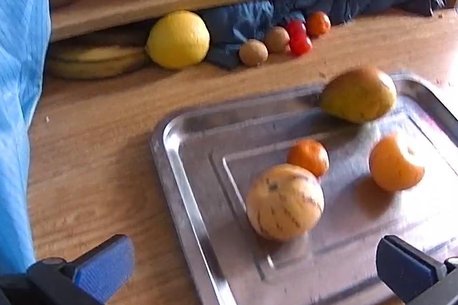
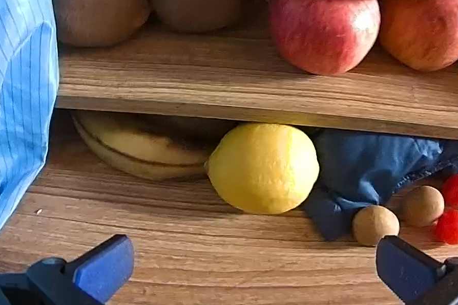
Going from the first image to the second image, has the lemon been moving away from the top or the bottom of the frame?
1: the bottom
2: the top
2

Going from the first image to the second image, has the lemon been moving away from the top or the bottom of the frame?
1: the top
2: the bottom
1

